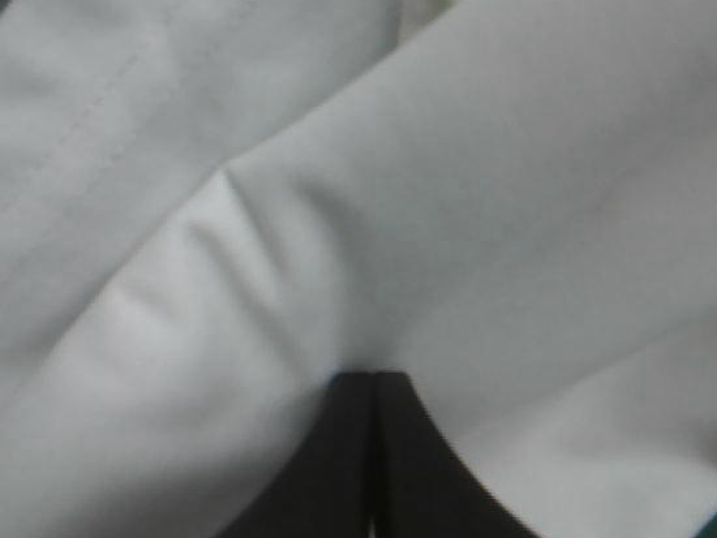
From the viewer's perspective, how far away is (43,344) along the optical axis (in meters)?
0.109

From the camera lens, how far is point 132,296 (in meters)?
0.108

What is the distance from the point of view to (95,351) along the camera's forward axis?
108 millimetres

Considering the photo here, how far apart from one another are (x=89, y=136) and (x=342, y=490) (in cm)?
6.7

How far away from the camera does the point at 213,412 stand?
4.47 inches

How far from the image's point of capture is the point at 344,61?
0.372ft

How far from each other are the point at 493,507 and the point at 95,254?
0.074 meters

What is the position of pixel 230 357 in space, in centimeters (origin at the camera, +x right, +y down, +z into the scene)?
(-2.2, 1.5, 11.2)

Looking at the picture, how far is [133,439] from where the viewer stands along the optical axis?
0.362 ft

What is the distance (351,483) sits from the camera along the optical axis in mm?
81

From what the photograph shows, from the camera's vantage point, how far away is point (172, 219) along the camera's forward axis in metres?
0.109

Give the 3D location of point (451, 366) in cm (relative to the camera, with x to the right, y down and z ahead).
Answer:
(1.9, 2.0, 13.1)

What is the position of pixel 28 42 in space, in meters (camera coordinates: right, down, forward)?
(-0.049, -0.034, 0.098)

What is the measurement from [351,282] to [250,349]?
2.1 cm

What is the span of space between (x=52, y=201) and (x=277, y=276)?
3.7 cm

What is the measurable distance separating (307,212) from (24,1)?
0.052 meters

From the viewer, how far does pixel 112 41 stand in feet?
0.334

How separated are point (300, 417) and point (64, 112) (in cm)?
6.5
